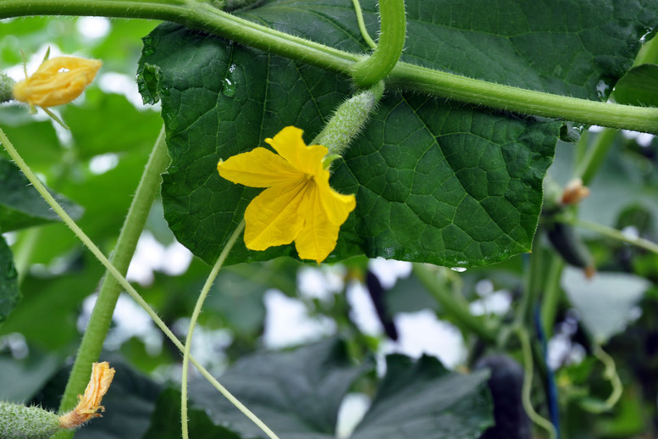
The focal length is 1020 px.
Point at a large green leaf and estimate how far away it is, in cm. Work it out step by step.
Pixel: (319, 393)
Endpoints: (191, 391), (490, 419)
Size in pixels = sqrt((490 - 191)^2 + (419 - 391)^2) = 300 px
Actual size ≈ 14.6 cm
Depth = focal length * actual size / size in pixels = 1020 * 14.6 / 300 = 49.6 cm
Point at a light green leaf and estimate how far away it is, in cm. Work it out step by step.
Pixel: (604, 300)
Endpoints: (561, 284), (639, 312)
Size in pixels = sqrt((639 - 561)^2 + (312 - 284)^2) = 83 px
Actual size ≈ 4.7 cm
Depth = focal length * actual size / size in pixels = 1020 * 4.7 / 83 = 57.8 cm
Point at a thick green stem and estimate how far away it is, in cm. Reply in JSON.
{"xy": [272, 46], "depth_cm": 33.0}
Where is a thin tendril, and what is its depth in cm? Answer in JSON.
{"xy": [527, 393], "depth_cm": 47.8}
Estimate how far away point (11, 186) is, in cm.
45.6
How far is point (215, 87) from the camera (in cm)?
33.7
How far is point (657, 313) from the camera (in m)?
0.674
